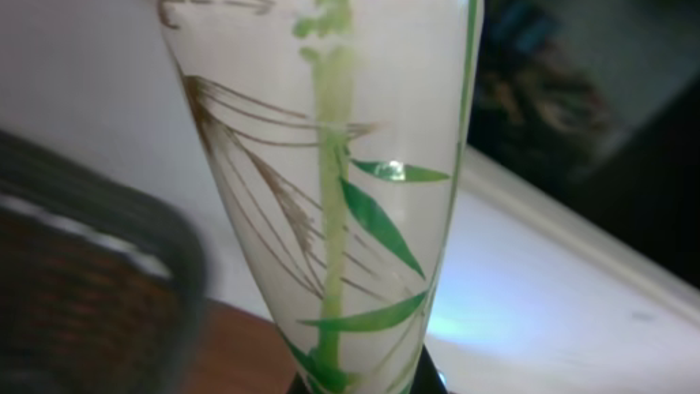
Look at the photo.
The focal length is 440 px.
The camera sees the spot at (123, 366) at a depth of 40 centimetres.
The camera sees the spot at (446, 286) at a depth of 63 centimetres.
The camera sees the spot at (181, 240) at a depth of 36 centimetres.
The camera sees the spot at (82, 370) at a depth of 46 centimetres.
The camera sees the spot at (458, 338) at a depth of 70 centimetres.
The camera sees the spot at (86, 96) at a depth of 49 centimetres.
